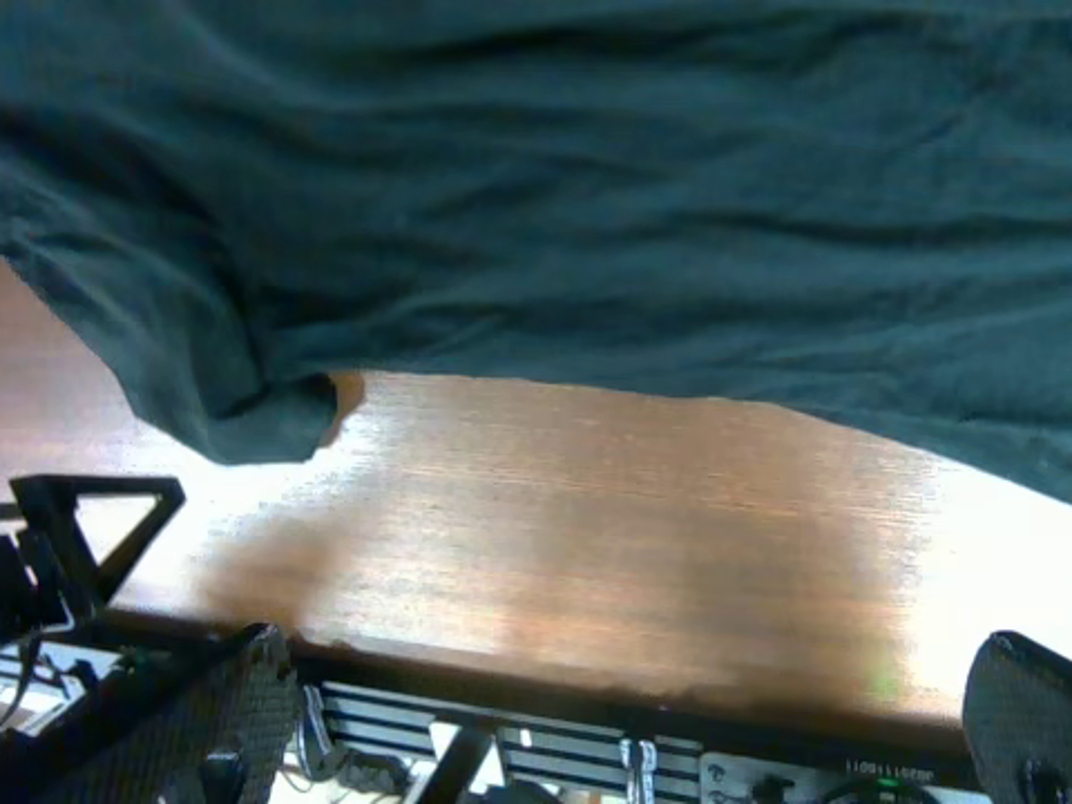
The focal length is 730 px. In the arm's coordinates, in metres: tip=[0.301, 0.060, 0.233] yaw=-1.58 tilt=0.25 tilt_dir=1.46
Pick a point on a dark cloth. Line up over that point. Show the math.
Dark cloth: at (956, 224)
Spot straight below the gripper: (770, 265)
Error right in the image ≈ 0.072 m
Error up in the image ≈ 0.022 m
Image right, in the arm's axes = (cos(yaw), sin(yaw)) = (cos(-1.58), sin(-1.58)) = (-0.009, -1.000)
Image up, in the arm's axes = (-sin(yaw), cos(yaw)) = (1.000, -0.009)
Move = error right × image right + error up × image up = 0.072 × (-0.009, -1.000) + 0.022 × (1.000, -0.009) = (0.021, -0.072) m
Target = tip + move = (0.301, 0.060) + (0.021, -0.072) = (0.322, -0.012) m
Distance to move = √(0.021² + (-0.072)²) = 0.075 m
Lined up before moving (within 0.02 m)? 0.075 ≥ 0.02, so no
